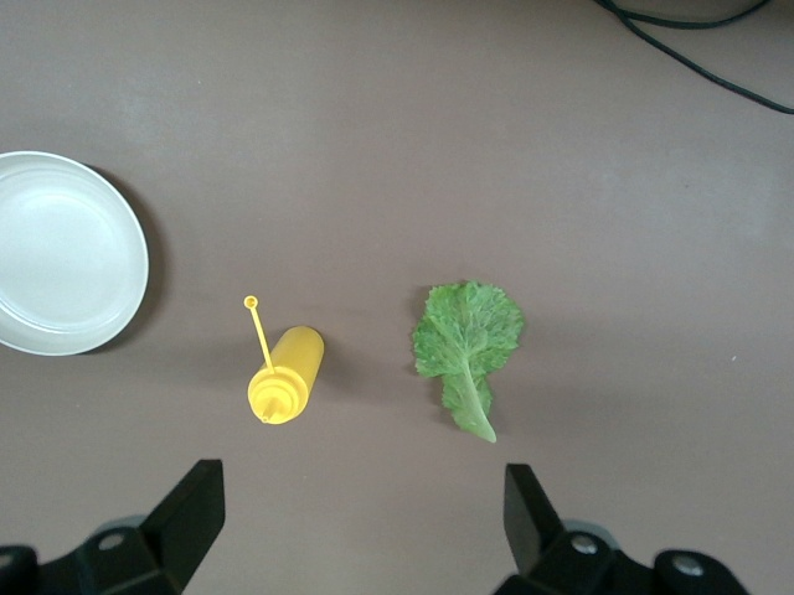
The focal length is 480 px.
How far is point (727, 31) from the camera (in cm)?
48.0
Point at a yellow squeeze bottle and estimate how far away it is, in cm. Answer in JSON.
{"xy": [279, 389], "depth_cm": 36.7}
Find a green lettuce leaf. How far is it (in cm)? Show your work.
Pixel: (469, 327)
Edges: (449, 408), (479, 283)
Span in pixels = √((479 - 449)² + (408 - 283)²) = 129 px
True span ≈ 13.9 cm
Depth = focal length · true span / span in pixels = 480 · 13.9 / 129 = 51.7 cm
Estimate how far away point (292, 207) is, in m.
0.491
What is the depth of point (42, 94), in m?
0.459
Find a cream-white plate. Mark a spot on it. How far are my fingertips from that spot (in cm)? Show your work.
Where the fingertips would meet: pixel (368, 474), depth ≈ 16.4 cm
Cream-white plate: pixel (72, 242), depth ≈ 48.0 cm
Ahead = object depth - fingertip depth = 48.0 - 16.4 = 31.6 cm
Right of the fingertips ≈ -32.0 cm
Down from the fingertips ≈ -11.8 cm
Straight-line distance = √(ahead² + right² + down²) = √(31.6² + (-32.0)² + (-11.8)²) = 46.5 cm
